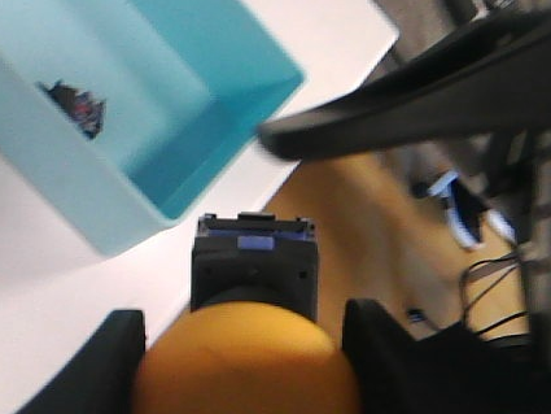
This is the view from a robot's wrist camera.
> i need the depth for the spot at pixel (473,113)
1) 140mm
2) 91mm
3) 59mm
1) 140mm
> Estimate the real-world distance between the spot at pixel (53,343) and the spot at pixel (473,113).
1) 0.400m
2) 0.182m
1) 0.400m
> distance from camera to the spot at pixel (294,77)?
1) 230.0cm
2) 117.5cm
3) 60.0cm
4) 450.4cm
3) 60.0cm
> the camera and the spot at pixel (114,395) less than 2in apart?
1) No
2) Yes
1) No
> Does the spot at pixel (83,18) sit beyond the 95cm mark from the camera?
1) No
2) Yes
1) No
